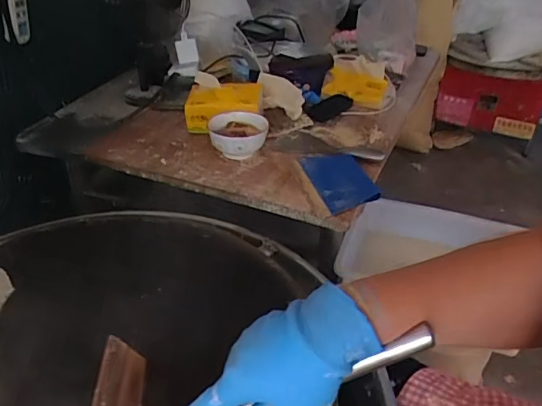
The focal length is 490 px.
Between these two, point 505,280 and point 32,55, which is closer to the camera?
point 505,280

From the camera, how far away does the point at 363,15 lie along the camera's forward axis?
116.0cm

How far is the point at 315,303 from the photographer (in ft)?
1.147

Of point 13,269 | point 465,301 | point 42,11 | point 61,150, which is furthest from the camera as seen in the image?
point 42,11

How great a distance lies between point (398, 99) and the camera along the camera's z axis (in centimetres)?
112.9

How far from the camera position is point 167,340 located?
67.3cm

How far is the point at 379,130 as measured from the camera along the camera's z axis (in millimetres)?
1056

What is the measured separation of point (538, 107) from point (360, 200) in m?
1.329

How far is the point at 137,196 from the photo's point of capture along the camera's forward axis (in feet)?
4.001

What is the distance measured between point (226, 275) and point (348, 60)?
27.99 inches

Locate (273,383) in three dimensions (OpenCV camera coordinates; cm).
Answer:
(0.1, 12.3, 33.7)

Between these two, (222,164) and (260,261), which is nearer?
(260,261)

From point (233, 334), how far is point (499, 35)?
4.992 feet

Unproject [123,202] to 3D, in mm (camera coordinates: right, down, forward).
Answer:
(-381, -1, 1250)

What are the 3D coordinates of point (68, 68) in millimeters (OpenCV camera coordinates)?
(-597, -396, 1417)

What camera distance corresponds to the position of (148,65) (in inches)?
56.14

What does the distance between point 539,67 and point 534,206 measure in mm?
511

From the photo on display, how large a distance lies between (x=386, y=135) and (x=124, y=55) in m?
0.814

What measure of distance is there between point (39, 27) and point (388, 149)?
101.5cm

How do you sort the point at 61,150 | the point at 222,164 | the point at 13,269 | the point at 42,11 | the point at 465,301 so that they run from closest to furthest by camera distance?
the point at 465,301 < the point at 13,269 < the point at 222,164 < the point at 61,150 < the point at 42,11

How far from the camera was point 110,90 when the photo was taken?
1.348m

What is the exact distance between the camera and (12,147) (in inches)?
47.16

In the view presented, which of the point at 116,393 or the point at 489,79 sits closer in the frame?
the point at 116,393
